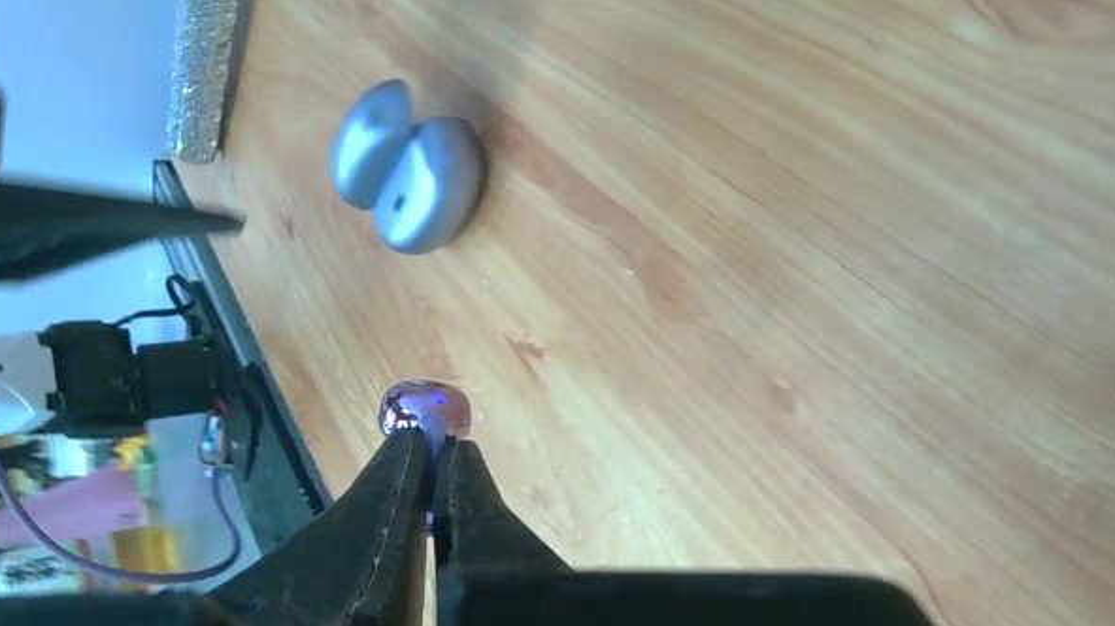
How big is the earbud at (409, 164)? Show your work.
True span: about 5.9 cm
Edges: (352, 107), (464, 219)
Span in the image = sqrt((464 - 352)^2 + (219 - 107)^2) = 158 px
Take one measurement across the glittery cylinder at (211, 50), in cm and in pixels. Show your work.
True span: about 4.0 cm
Edges: (175, 43), (234, 55)
Span in the image = sqrt((234 - 175)^2 + (55 - 43)^2) = 60 px
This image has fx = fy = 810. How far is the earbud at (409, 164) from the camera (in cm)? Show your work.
Depth = focal length * true span / span in the image = 810 * 5.9 / 158 = 30.2 cm
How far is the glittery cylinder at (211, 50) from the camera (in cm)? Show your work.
Depth = focal length * true span / span in the image = 810 * 4.0 / 60 = 54.0 cm
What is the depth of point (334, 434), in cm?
47.8
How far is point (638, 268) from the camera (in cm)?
24.1
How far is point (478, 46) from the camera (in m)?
0.304
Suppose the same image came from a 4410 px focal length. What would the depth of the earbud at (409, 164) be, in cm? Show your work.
Depth = focal length * true span / span in the image = 4410 * 5.9 / 158 = 164.7 cm
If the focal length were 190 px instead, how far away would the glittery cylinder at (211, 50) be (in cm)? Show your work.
Depth = focal length * true span / span in the image = 190 * 4.0 / 60 = 12.7 cm
